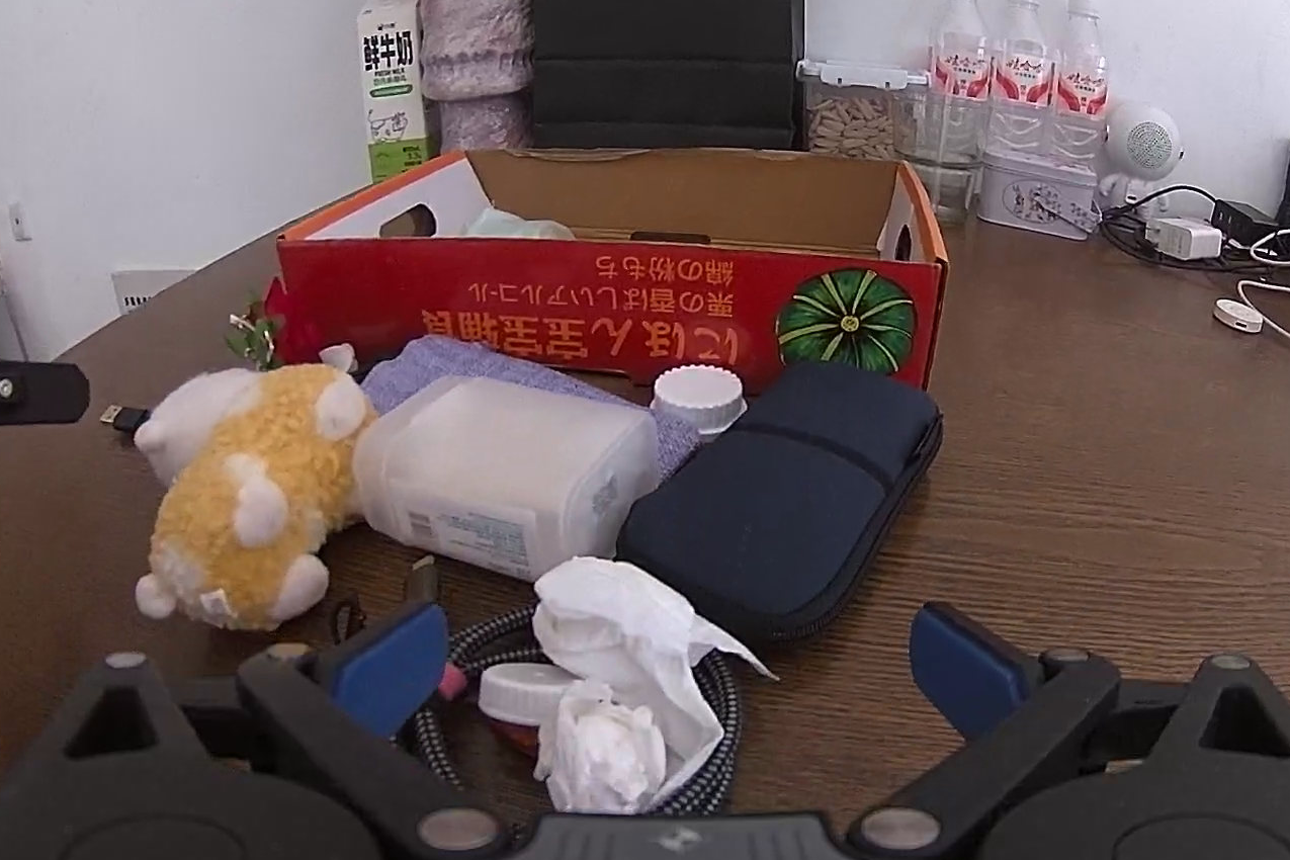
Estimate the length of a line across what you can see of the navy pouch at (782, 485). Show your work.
Physical size ≈ 6.6 cm
Opposite edges: (713, 444), (881, 545)
Size in pixels = sqrt((881 - 713)^2 + (545 - 444)^2) = 196 px
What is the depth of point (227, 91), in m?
0.88
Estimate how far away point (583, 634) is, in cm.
18.0
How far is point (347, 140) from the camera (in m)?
0.88
